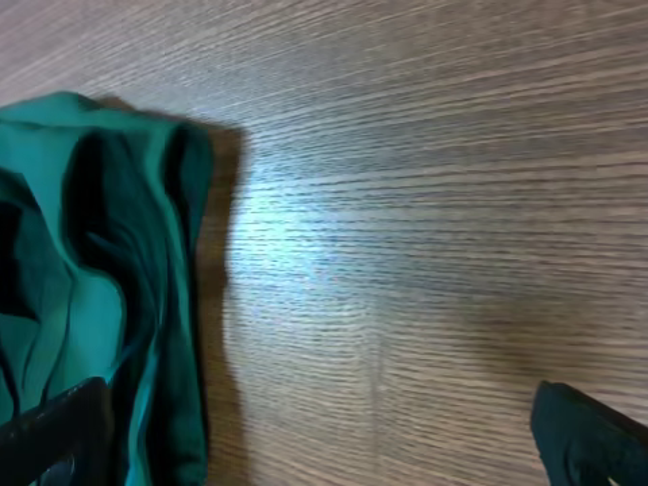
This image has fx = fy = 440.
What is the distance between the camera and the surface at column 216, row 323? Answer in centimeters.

The camera depth at the surface at column 216, row 323 is 19.6 cm.

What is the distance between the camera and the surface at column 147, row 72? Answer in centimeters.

The camera depth at the surface at column 147, row 72 is 21.4 cm.

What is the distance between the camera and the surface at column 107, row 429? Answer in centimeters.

The camera depth at the surface at column 107, row 429 is 9.2 cm.

